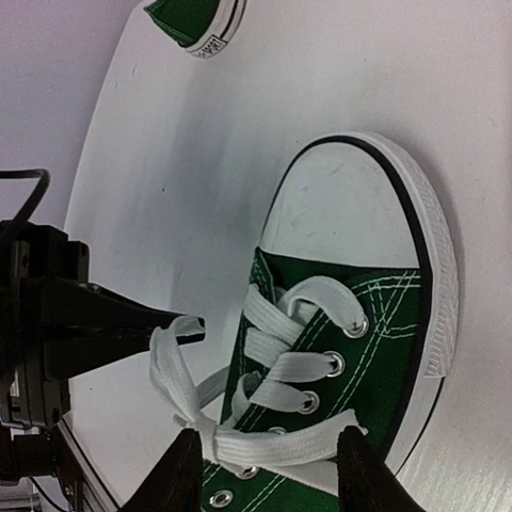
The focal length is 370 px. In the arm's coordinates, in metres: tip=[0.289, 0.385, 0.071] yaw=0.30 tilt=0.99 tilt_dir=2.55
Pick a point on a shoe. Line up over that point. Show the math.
Shoe: pixel (346, 341)
Going straight down, the gripper lands at: (322, 427)
Gap right in the image ≈ 0.000 m
Gap up in the image ≈ 0.028 m
Image right, in the arm's axes = (cos(yaw), sin(yaw)) = (cos(0.30), sin(0.30)) = (0.955, 0.296)
Image up, in the arm's axes = (-sin(yaw), cos(yaw)) = (-0.296, 0.955)
Move = gap right × image right + gap up × image up = 0.000 × (0.955, 0.296) + 0.028 × (-0.296, 0.955) = (-0.008, 0.027) m
Goal = tip + move = (0.289, 0.385) + (-0.008, 0.027) = (0.281, 0.412) m
Length of the move = √((-0.008)² + 0.027²) = 0.028 m
Lined up already (within 0.02 m)? 0.028 ≥ 0.02, so no
